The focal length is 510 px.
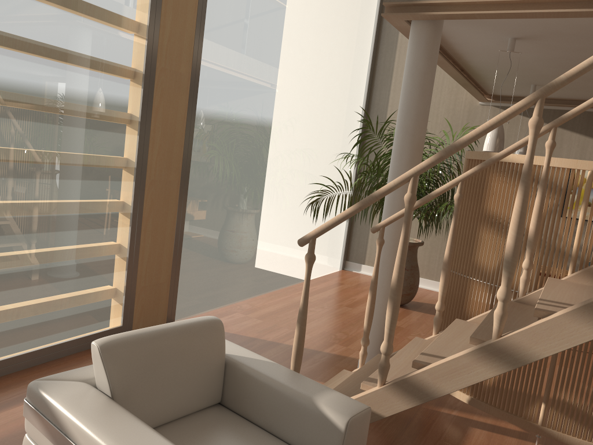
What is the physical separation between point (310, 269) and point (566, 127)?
474 centimetres

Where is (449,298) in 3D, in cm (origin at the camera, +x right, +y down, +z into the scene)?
(100, 50, 336)

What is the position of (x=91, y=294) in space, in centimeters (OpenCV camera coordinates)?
(-137, 48, 343)

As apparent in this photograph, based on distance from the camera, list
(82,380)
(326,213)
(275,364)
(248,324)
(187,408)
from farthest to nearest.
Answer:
(326,213) → (248,324) → (275,364) → (187,408) → (82,380)

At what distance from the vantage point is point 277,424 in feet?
6.54

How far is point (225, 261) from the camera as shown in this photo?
472 cm

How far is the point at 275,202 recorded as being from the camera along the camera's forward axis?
530cm

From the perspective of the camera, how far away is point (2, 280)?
9.42 ft

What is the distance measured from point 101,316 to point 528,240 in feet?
9.04

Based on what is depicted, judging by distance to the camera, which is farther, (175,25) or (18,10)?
(175,25)

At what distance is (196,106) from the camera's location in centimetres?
400

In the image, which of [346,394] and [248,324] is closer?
[346,394]

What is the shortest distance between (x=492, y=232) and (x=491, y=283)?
1.00 ft

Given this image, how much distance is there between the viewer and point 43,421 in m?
1.71

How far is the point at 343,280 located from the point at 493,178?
11.8 ft

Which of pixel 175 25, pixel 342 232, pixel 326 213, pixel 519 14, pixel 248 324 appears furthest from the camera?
pixel 342 232

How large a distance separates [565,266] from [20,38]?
3.18m

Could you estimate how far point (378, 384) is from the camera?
2208 millimetres

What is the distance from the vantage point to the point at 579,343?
1.81 meters

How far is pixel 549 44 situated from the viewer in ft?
11.9

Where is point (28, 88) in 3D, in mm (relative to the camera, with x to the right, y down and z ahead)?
(-1467, -734, 2813)

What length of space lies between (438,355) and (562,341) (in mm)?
576

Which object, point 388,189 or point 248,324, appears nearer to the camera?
point 388,189
